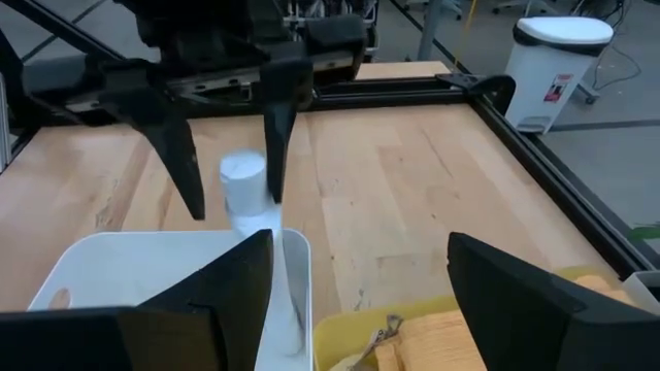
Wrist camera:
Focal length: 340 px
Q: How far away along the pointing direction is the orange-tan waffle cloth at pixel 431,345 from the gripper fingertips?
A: Around 7.4 centimetres to go.
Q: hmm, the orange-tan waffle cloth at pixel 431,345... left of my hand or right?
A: Right, that's it.
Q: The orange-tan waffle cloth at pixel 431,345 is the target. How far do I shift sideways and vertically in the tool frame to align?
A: Move the gripper 5.5 centimetres to the right and 12.0 centimetres down.
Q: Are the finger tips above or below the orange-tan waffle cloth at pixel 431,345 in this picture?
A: The finger tips appear above the orange-tan waffle cloth at pixel 431,345 in the picture.
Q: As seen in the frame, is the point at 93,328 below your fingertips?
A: Yes.
